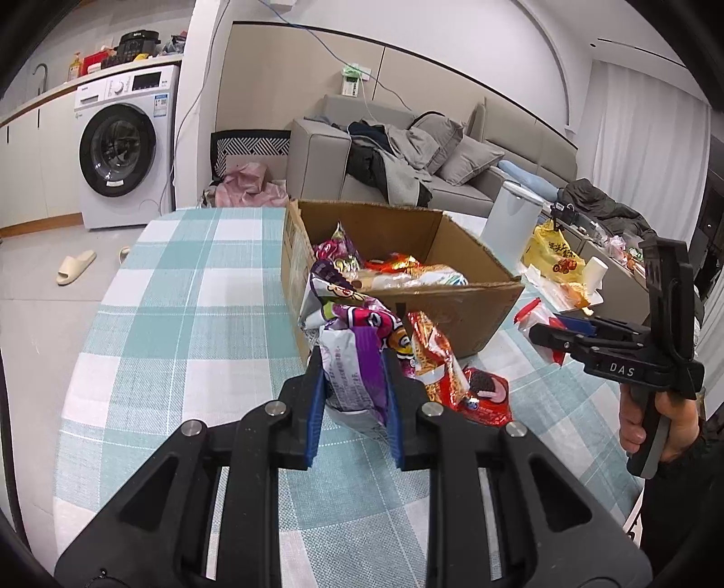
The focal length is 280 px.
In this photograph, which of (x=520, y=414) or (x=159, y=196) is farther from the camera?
(x=159, y=196)

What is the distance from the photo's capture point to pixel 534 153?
271.1 cm

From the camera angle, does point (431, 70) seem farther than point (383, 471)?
Yes

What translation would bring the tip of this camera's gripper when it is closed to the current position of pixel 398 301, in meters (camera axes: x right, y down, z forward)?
(0.038, -0.020, 0.107)

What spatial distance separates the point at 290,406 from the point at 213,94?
7.181 ft

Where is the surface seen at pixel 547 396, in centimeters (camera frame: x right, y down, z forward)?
(29.7, 17.5, 32.7)

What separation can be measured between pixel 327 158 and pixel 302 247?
1245 mm

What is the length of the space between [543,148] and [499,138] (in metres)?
0.930

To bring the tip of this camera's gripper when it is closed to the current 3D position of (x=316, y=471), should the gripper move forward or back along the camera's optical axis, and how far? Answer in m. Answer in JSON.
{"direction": "forward", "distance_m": 0.078}

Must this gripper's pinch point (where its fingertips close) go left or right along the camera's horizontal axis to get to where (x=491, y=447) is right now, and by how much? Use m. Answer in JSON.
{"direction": "right", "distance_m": 0.039}

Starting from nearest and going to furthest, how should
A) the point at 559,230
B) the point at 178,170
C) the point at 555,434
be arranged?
the point at 555,434 → the point at 559,230 → the point at 178,170

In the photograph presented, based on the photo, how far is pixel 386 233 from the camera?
0.424m

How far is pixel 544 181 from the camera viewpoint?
8.093ft

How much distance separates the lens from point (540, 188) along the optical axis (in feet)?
7.577

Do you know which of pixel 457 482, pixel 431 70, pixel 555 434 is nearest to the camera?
pixel 457 482

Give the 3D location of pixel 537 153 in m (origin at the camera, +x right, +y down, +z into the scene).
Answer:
(2.348, -1.675, 2.727)

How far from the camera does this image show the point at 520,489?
42mm

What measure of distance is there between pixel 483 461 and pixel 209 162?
238.6 cm

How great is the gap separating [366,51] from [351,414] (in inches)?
103.03

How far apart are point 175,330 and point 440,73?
9.445 ft

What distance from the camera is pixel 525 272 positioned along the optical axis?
92.2 cm

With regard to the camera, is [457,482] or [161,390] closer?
[457,482]

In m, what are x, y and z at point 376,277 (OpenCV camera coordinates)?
(0.023, -0.007, 0.296)

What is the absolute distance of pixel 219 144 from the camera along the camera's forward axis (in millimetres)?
1899

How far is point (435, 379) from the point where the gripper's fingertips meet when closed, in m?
0.120

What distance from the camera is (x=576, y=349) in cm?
22.6

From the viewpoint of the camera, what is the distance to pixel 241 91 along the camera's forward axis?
1.711 m
